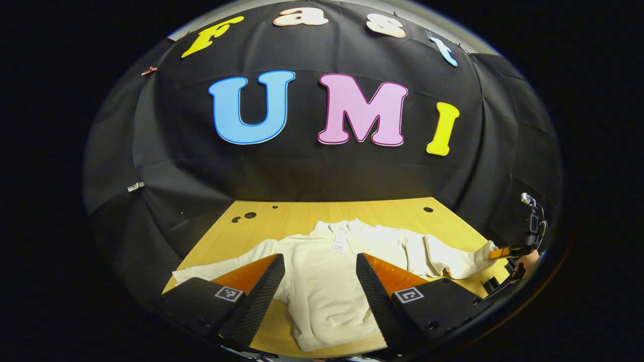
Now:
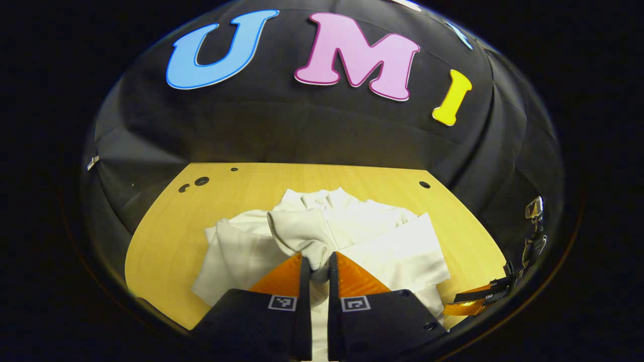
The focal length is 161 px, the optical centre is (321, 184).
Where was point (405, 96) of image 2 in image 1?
[400, 141]
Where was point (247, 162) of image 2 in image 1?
[285, 202]
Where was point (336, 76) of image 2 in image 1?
[346, 136]
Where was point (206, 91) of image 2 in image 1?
[254, 147]
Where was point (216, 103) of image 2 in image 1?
[260, 157]
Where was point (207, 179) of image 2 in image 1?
[254, 214]
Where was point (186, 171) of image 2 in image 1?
[235, 207]
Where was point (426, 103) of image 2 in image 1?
[419, 141]
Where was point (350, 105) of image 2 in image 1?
[359, 155]
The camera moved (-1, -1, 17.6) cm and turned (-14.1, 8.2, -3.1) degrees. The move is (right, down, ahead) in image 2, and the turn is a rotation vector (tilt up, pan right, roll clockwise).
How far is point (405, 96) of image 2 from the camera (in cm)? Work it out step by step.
Same point in image 1: (400, 141)
Lens distortion: too large to triangulate
Depth by eye ≈ 40.3 cm
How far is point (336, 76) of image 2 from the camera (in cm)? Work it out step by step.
Same point in image 1: (346, 136)
Lens distortion: too large to triangulate
Depth by eye ≈ 34.3 cm
